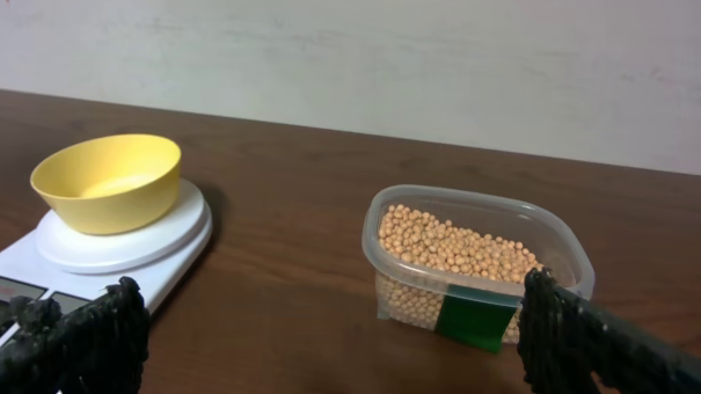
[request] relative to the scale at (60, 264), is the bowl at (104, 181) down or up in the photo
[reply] up
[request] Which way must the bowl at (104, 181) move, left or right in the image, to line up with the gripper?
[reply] right
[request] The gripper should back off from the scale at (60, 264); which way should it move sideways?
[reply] right
